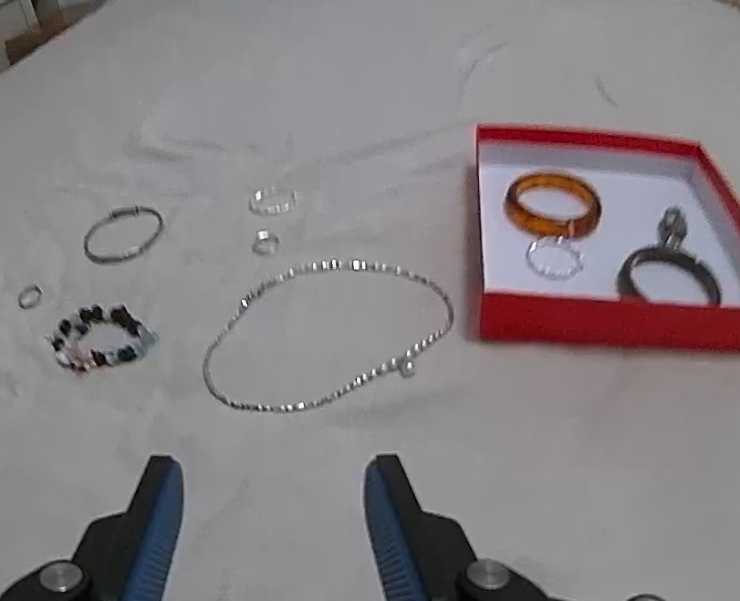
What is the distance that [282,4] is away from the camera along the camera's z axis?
37.23 inches

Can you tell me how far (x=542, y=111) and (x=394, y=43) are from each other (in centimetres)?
27.4

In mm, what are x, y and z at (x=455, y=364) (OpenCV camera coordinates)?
(49, 35, 312)

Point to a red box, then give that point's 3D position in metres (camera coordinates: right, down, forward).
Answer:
[630,330], at (0.153, 0.016, 0.302)

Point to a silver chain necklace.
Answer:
(328, 339)

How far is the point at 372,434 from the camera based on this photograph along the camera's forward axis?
0.282m

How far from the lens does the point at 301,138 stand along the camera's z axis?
0.520 m

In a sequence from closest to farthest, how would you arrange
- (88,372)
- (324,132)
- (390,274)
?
(88,372), (390,274), (324,132)

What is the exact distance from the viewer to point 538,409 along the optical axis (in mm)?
287

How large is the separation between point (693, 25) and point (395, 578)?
3.659ft

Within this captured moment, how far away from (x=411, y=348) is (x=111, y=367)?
7.30 inches

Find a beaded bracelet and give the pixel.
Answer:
(100, 339)

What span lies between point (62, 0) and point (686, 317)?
7.859 feet

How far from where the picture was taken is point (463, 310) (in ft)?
1.125

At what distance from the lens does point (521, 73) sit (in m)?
0.619

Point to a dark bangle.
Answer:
(671, 275)

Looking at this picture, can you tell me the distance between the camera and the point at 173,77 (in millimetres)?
698

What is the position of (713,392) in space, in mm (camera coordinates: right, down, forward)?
(206, 50, 283)

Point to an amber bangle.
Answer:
(554, 202)

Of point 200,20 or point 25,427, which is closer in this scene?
point 25,427

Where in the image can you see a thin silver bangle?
(123,236)

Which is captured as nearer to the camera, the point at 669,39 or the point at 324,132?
the point at 324,132

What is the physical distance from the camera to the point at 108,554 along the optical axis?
0.254 feet
